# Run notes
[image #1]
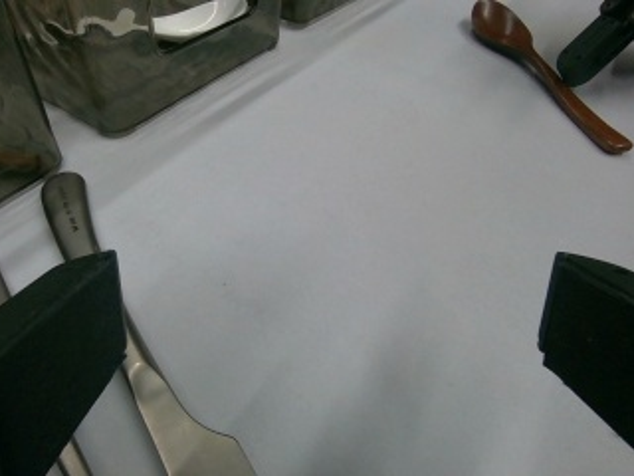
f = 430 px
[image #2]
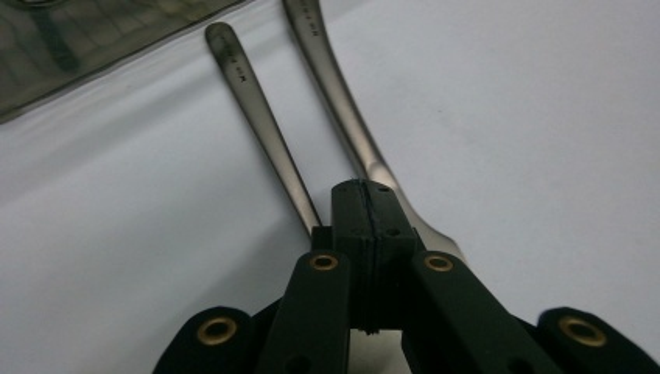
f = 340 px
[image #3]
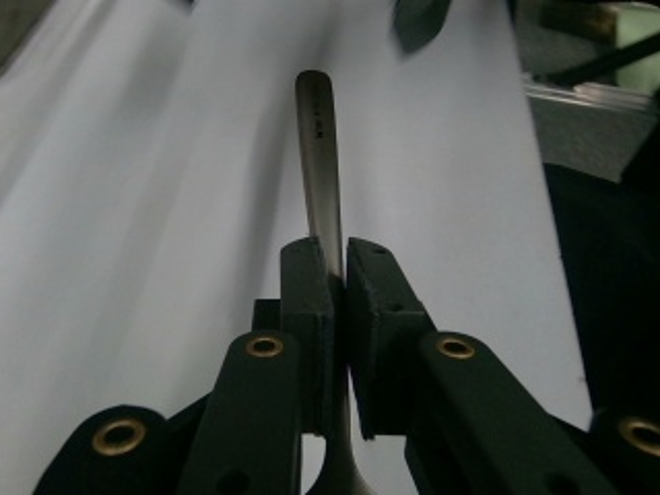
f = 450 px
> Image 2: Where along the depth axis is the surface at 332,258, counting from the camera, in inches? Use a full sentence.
Relative to the camera, the surface at 332,258 sits at a depth of 2.8 inches.
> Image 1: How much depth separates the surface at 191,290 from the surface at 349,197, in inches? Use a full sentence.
The front-to-back separation from the surface at 191,290 back to the surface at 349,197 is 1.8 inches.
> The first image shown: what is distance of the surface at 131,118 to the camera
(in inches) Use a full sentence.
The distance between the lens and the surface at 131,118 is 8.4 inches.
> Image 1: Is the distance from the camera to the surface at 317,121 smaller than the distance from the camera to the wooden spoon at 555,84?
Yes
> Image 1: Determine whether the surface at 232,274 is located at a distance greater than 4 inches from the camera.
Yes
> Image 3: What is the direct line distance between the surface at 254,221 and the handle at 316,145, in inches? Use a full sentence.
The distance separating the surface at 254,221 and the handle at 316,145 is roughly 2.5 inches.
